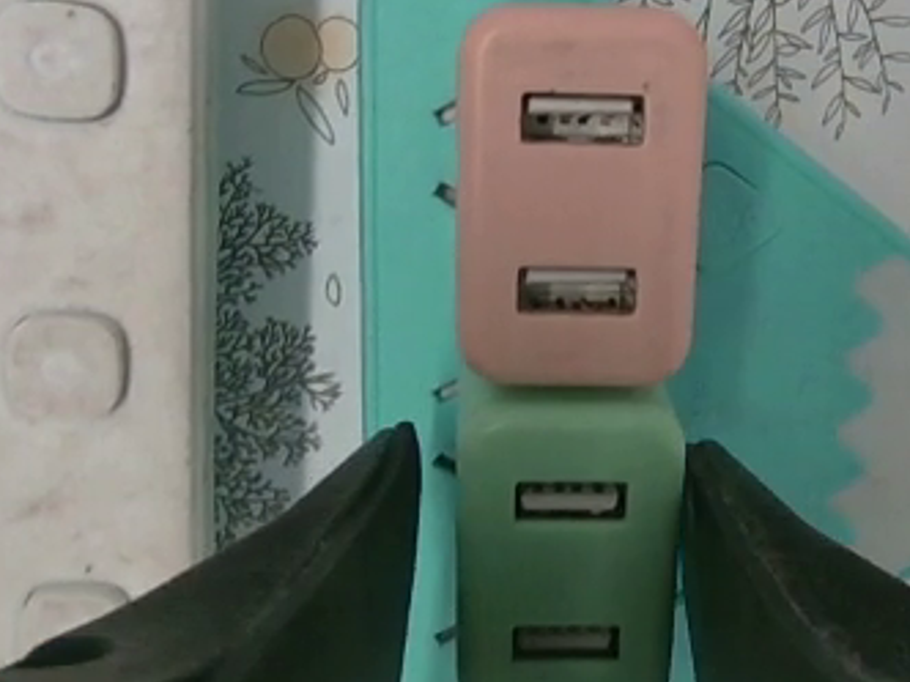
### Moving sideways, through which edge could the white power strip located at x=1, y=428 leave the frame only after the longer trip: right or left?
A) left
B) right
B

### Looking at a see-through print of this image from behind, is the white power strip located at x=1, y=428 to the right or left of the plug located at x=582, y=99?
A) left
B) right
B

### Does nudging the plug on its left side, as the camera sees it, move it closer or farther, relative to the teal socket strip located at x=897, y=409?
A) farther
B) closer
B

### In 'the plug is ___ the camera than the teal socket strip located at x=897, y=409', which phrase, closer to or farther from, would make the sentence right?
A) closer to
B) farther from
A

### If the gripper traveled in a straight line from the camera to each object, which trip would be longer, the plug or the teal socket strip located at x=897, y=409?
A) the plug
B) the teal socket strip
B

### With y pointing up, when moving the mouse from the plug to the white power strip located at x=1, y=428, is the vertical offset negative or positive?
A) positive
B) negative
B

